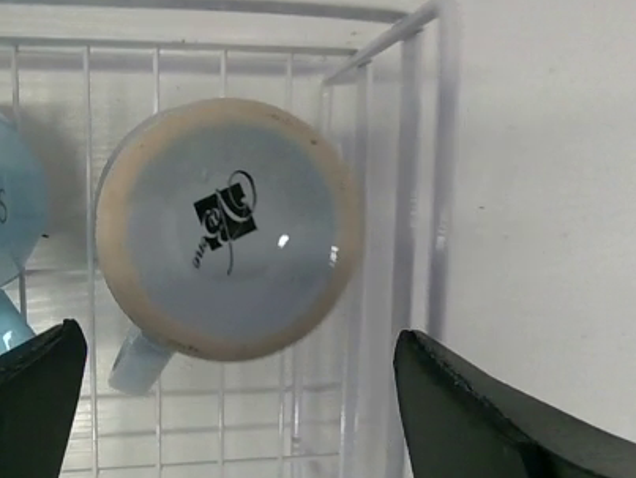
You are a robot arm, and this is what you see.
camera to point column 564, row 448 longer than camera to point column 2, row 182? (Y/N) N
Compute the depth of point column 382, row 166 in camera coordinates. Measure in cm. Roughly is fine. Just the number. 31
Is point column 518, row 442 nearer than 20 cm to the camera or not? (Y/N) Y
